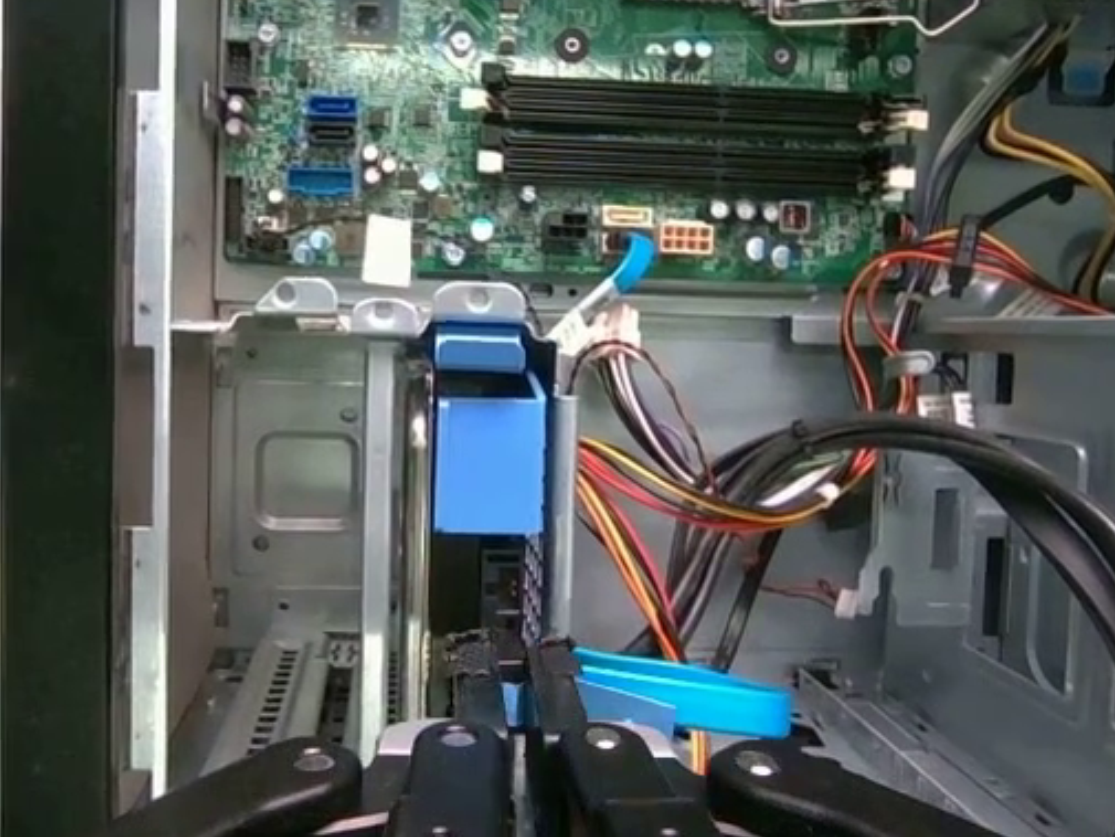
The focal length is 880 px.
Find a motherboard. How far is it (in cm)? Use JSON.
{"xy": [513, 40], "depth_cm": 30.5}
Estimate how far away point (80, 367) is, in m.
0.15
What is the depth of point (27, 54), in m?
0.14
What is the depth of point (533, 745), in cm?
12.6
